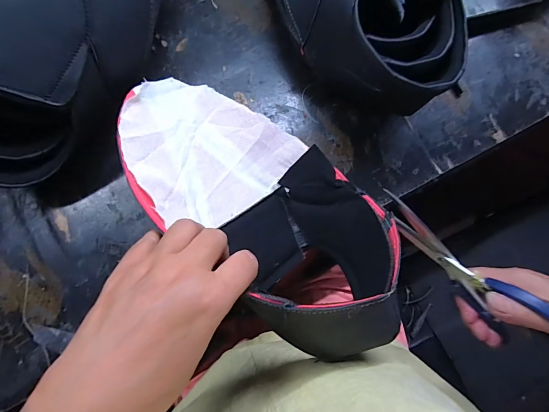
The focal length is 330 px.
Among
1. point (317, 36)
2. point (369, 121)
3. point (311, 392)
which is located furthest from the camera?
point (369, 121)

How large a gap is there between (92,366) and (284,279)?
0.343m

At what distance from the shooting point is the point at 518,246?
0.640m

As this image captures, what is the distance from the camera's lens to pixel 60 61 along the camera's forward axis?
0.266 metres

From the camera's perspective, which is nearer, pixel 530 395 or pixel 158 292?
pixel 158 292

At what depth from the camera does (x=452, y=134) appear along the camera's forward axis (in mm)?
389

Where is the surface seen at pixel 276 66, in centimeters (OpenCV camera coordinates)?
(0.2, -16.5, 39.3)

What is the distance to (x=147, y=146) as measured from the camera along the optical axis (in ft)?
0.964

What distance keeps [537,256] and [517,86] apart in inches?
15.25

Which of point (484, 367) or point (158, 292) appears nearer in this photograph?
point (158, 292)

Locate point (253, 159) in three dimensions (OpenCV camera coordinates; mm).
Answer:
(-22, -49, 348)

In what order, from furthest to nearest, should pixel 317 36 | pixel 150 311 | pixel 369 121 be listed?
1. pixel 369 121
2. pixel 317 36
3. pixel 150 311

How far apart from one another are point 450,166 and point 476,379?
107.6 centimetres

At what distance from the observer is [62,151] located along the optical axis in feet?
1.005

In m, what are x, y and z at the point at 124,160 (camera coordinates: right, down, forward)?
(-0.121, -0.036, 0.268)

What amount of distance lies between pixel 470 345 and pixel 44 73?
133.3 centimetres

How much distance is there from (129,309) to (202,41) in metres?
0.328

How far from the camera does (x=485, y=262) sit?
65.5cm

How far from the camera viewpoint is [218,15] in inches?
15.81

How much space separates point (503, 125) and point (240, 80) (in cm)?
31.7

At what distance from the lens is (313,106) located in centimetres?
38.5

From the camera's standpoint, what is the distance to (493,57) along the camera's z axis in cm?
41.4

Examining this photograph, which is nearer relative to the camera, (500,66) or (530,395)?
(500,66)
